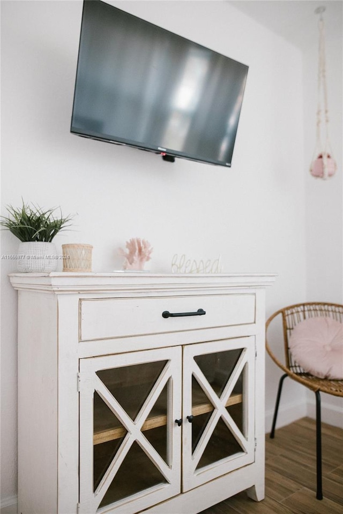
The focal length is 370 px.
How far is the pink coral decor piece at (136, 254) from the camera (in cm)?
159.3
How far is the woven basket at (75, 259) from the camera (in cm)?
130.5
